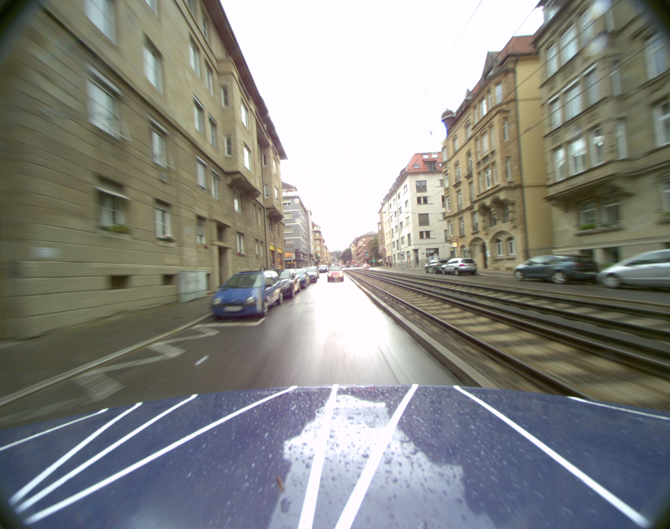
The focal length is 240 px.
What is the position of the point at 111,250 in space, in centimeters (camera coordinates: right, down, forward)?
(-685, -50, 717)

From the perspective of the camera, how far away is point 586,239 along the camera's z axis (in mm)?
15131

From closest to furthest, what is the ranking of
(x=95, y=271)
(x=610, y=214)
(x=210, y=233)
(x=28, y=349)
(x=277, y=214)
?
(x=28, y=349), (x=95, y=271), (x=210, y=233), (x=610, y=214), (x=277, y=214)

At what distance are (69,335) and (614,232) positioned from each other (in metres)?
24.2

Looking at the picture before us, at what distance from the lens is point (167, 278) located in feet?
30.9

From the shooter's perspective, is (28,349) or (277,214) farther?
(277,214)

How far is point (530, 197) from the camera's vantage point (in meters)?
20.2

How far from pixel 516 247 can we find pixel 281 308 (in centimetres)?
2287

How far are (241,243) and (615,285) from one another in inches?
812

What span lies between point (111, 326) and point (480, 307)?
1100cm

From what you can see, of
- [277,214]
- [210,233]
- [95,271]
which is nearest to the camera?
[95,271]

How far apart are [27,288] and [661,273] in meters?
18.5

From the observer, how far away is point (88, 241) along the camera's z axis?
652cm

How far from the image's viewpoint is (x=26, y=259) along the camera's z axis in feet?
17.1

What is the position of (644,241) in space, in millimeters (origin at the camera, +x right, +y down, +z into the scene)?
(16058, -1314, 12283)

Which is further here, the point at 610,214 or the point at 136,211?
the point at 610,214

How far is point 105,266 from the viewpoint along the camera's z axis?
6963 millimetres

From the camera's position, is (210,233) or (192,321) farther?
(210,233)

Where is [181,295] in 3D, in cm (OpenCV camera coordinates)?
(-650, 118, 990)

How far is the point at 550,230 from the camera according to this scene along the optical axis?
20242mm

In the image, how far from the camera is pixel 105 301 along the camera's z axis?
686cm

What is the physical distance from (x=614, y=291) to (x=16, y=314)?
63.1 feet

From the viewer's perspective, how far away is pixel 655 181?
11760 millimetres
